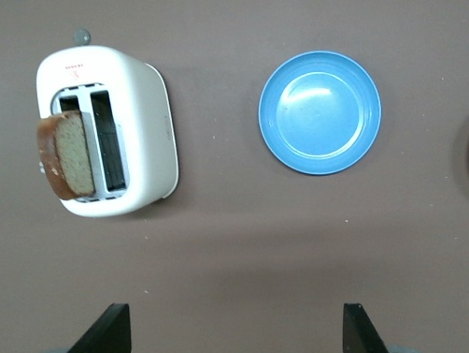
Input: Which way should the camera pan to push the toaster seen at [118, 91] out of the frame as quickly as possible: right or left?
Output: Right.
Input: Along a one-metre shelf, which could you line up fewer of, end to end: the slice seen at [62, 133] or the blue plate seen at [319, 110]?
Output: The blue plate.
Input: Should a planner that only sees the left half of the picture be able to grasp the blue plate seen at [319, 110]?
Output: No.
